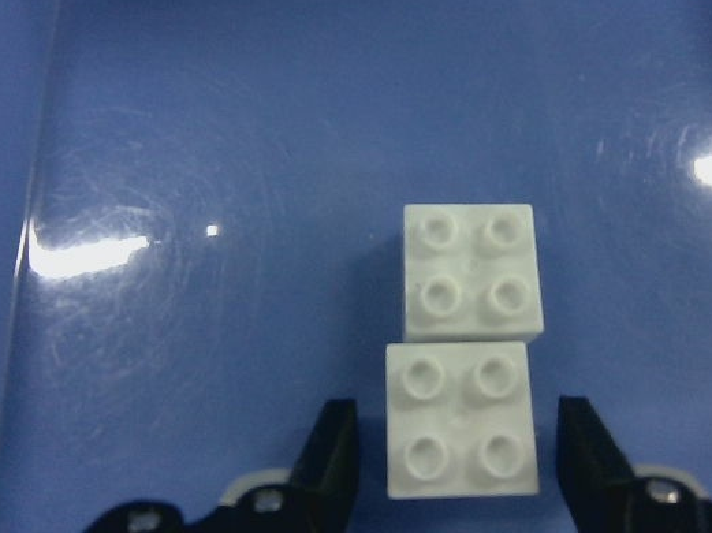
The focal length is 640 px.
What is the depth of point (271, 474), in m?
0.150
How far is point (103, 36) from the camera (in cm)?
19.6
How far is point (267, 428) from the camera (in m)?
0.154
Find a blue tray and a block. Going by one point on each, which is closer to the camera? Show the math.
Blue tray: at (222, 71), depth ≈ 19.2 cm
Block: at (459, 397), depth ≈ 13.9 cm
Comparison: 13.9 < 19.2
Closer to the camera: block
